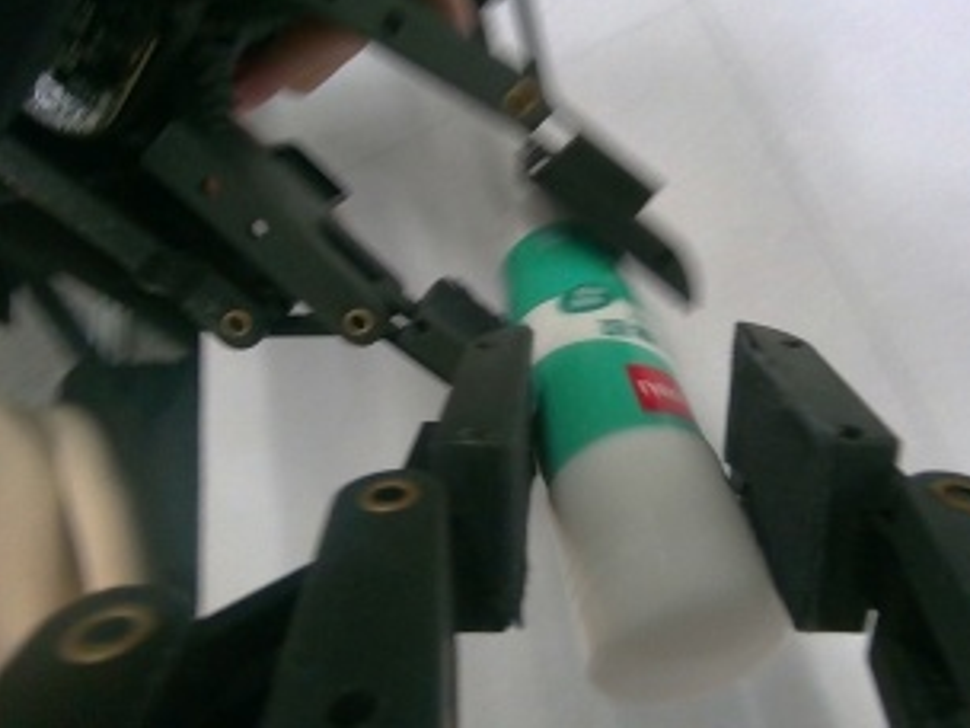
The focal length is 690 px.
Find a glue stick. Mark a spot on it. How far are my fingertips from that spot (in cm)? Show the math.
Where the fingertips would meet: pixel (624, 397), depth ≈ 11.2 cm
Glue stick: pixel (668, 576), depth ≈ 7.4 cm
Forward = object depth - fingertip depth = 7.4 - 11.2 = -3.8 cm
Right of the fingertips ≈ 0.2 cm
Down from the fingertips ≈ 1.6 cm
Total distance = sqrt(forward^2 + right^2 + down^2) = sqrt((-3.8)^2 + 0.2^2 + 1.6^2) = 4.1 cm
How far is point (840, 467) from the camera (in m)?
0.068
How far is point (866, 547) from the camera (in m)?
0.070
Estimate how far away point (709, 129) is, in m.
0.199
